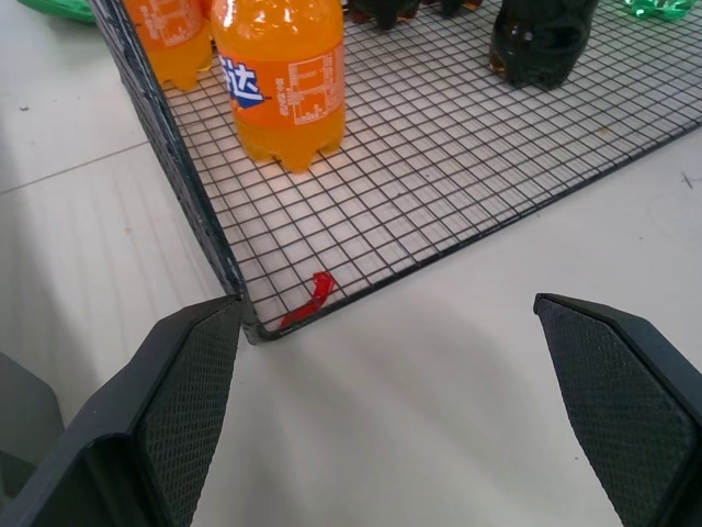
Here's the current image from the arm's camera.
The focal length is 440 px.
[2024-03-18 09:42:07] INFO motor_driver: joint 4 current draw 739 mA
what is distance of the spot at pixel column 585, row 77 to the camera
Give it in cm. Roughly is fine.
Approximately 30 cm
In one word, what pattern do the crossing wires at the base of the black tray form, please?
Grid
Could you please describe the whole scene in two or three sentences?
A black wire mesh tray or rack sits on a pale surface, with bottles of orange and dark drinks standing on it and some green plastic at the top edges of the view. A small red strip lies near the tray's closest corner. Two dark gripper fingers with textured pads reach in from the bottom of the picture.
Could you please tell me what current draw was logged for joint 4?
The logged current draw for joint 4 was 739 mA.
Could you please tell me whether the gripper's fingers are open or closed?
Open, holding nothing
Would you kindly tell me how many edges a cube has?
Twelve edges
